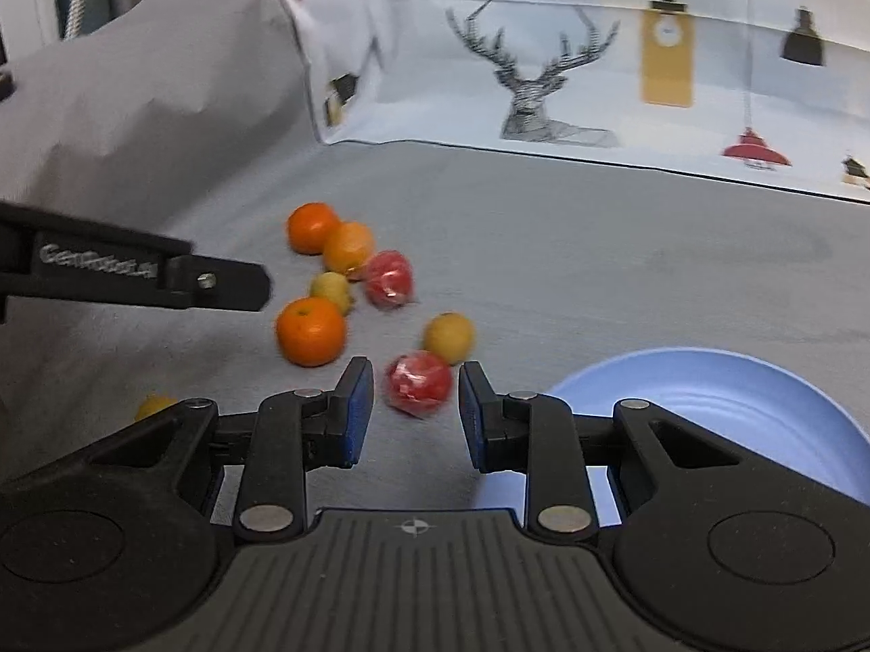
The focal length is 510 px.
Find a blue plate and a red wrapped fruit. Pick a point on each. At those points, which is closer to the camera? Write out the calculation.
Blue plate: pixel (760, 409), depth ≈ 20.1 cm
Red wrapped fruit: pixel (419, 385), depth ≈ 22.9 cm
Comparison: 20.1 < 22.9
Closer to the camera: blue plate
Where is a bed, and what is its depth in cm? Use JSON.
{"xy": [625, 274], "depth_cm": 31.5}
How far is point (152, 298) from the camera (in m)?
0.12
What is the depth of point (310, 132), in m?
0.51
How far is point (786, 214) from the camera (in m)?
0.35
